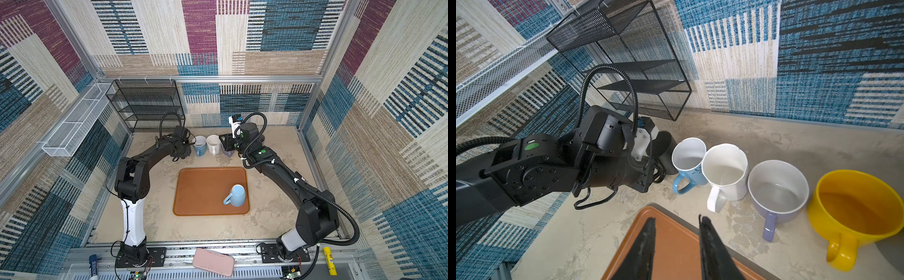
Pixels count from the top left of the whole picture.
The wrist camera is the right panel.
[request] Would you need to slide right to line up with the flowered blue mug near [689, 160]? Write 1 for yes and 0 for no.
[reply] 1
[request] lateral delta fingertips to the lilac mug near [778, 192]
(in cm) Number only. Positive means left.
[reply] -21.3
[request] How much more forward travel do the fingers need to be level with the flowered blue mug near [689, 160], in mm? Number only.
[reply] 278
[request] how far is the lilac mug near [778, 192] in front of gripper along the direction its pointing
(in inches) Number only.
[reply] 7.1
